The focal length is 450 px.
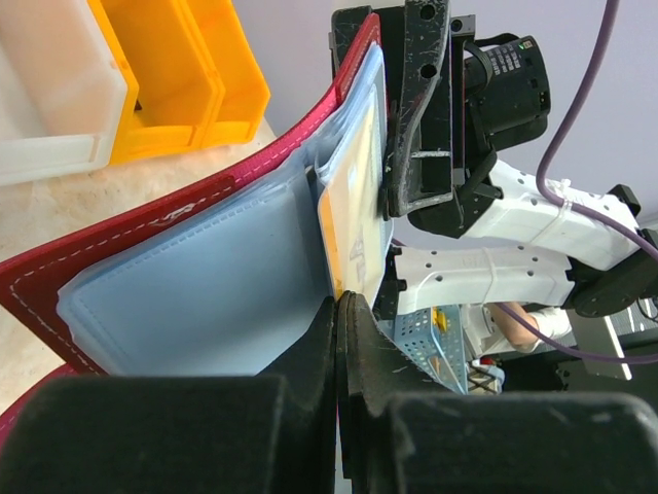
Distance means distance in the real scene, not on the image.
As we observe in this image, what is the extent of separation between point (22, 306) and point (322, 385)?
69mm

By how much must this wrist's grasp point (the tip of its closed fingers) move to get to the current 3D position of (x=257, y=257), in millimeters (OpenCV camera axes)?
(-25, -16, -29)

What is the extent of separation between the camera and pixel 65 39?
312mm

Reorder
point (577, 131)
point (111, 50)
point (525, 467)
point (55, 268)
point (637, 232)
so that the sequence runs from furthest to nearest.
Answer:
1. point (577, 131)
2. point (637, 232)
3. point (111, 50)
4. point (55, 268)
5. point (525, 467)

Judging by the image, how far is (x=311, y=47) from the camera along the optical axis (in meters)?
0.692

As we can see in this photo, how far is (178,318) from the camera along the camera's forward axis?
0.374 feet

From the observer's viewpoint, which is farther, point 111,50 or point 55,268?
point 111,50

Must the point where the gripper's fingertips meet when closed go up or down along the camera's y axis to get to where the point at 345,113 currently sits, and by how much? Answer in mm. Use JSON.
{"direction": "up", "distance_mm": 61}

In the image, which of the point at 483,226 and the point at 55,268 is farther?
the point at 483,226

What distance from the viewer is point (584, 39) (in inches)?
23.83

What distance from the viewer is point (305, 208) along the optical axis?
0.404 ft

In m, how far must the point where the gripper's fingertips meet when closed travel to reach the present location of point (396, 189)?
0.066

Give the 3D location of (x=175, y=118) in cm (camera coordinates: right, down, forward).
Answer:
(-15.0, -12.5, 43.7)

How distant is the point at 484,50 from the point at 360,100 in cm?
20.0

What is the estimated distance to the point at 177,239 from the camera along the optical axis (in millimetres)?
106

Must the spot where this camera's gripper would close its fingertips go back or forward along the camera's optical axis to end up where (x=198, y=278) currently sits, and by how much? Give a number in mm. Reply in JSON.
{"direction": "back", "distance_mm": 36}

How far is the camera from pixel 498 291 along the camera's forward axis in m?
0.481

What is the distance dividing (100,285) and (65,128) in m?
0.292

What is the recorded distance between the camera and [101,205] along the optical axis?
1.206ft

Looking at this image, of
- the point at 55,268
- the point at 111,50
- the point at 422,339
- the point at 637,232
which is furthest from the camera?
the point at 422,339

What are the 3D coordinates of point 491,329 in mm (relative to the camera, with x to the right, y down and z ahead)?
(531, 269, 1424)

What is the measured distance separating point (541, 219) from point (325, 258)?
1.052 ft

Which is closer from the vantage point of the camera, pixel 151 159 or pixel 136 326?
pixel 136 326

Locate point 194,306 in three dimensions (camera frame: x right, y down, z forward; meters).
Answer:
(-0.034, 0.015, 0.115)

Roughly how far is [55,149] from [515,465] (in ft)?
1.106

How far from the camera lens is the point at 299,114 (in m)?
0.752

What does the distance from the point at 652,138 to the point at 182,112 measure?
2.241ft
